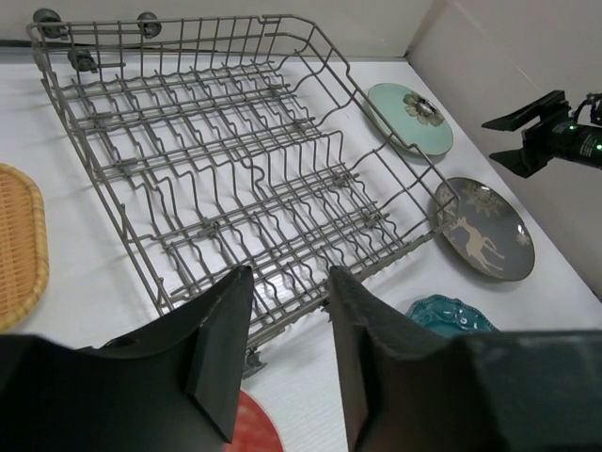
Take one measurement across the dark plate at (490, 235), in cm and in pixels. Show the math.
Actual size ≈ 16.5 cm
Opposite edges: (459, 204), (529, 274)
Size in pixels = sqrt((529 - 459)^2 + (274 - 204)^2) = 99 px
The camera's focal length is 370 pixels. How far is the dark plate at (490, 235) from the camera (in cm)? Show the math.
Distance = focal length * actual size / size in pixels = 370 * 16.5 / 99 = 61.7 cm
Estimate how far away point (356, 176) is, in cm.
61.1
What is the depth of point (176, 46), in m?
0.608
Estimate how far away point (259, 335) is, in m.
0.345
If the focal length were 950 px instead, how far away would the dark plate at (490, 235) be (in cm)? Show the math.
Distance = focal length * actual size / size in pixels = 950 * 16.5 / 99 = 158.3 cm
